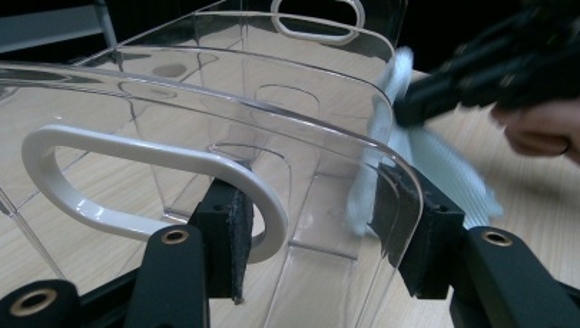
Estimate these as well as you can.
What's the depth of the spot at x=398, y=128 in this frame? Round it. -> The spot at x=398, y=128 sits about 23 centimetres away.
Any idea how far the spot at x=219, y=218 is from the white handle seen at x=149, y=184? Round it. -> Roughly 21 centimetres.
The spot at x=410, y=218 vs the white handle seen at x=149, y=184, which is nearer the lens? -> The nearer one is the spot at x=410, y=218.
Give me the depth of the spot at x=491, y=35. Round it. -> Approximately 22 centimetres.
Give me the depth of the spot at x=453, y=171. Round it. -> It's 23 centimetres away.
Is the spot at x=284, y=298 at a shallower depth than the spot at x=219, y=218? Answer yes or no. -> No.
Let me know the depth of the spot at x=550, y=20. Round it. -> That's 19 centimetres.
